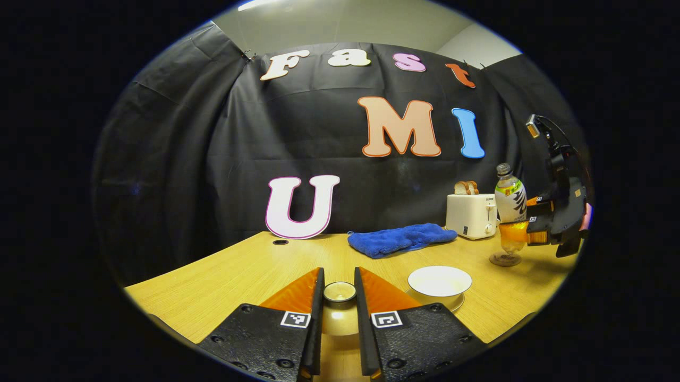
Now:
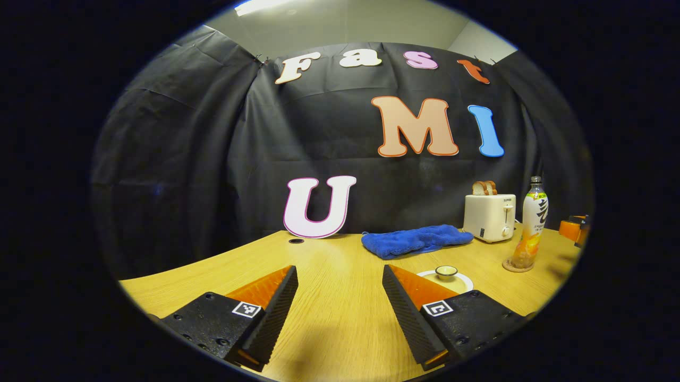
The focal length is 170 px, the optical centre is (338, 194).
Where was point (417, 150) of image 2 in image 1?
[401, 151]
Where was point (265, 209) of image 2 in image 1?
[246, 209]
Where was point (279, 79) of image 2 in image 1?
[264, 75]
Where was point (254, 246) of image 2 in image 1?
[238, 249]
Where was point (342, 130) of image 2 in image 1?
[327, 129]
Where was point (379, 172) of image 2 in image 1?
[362, 172]
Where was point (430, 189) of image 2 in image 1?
[413, 189]
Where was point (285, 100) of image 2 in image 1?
[269, 97]
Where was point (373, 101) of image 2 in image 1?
[359, 100]
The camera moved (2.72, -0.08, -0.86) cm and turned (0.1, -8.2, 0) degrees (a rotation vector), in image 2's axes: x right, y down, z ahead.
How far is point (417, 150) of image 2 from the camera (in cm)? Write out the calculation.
Match in image 1: (401, 151)
Lens distortion: too large to triangulate
Depth by eye ≈ 59.1 cm
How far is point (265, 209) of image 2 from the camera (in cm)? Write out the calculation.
Match in image 1: (246, 209)
Lens distortion: too large to triangulate
Depth by eye ≈ 66.3 cm
